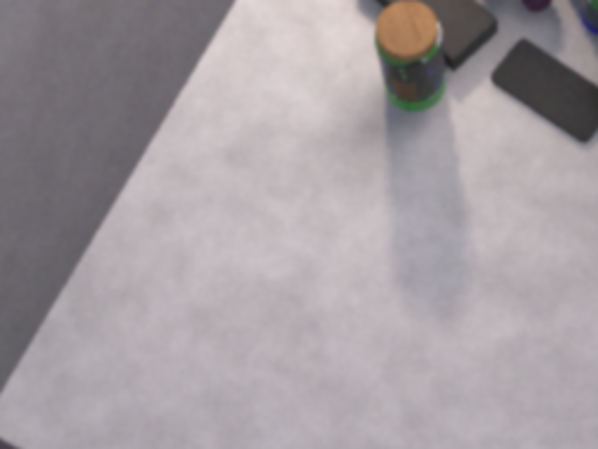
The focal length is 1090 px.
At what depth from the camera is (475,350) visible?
122.9 centimetres

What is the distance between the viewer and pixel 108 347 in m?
1.31

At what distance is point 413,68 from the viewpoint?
1.21 m

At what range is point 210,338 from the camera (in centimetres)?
128.8

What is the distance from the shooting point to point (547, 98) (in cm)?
129.6
